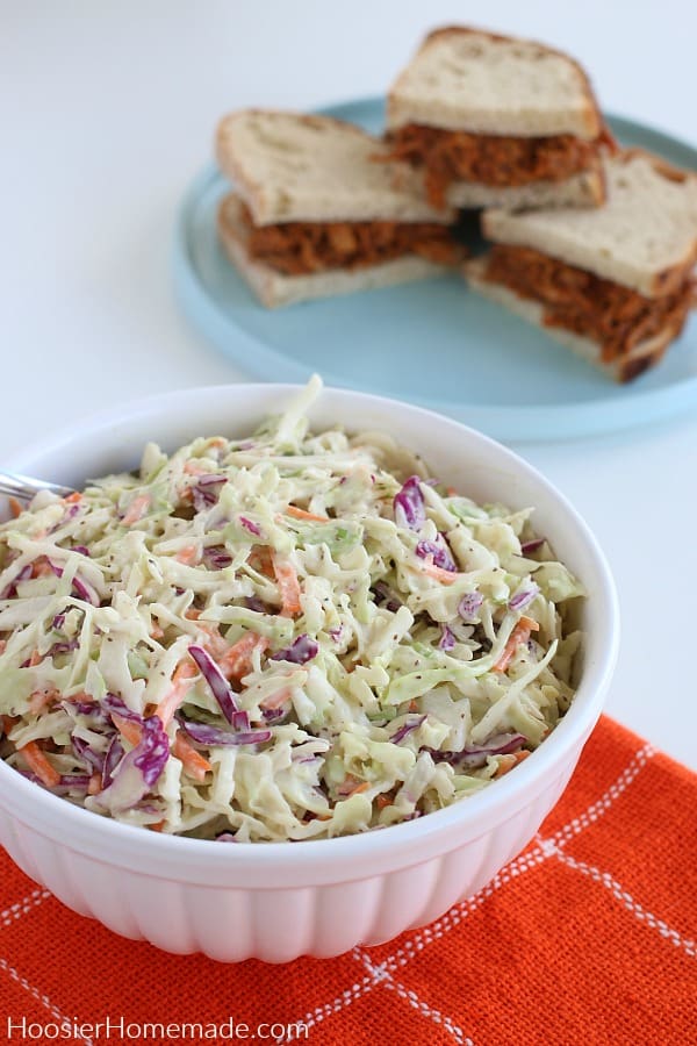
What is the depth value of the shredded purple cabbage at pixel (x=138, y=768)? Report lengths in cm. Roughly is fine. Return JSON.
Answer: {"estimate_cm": 48}
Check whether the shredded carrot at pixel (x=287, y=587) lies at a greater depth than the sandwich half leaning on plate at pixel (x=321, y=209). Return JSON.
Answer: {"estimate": false}
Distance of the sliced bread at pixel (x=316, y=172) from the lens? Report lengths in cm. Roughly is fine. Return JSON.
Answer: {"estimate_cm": 85}
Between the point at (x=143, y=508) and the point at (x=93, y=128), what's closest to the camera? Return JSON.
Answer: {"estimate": "point at (x=143, y=508)"}
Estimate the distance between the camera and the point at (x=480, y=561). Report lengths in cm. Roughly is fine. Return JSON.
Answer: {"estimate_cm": 53}
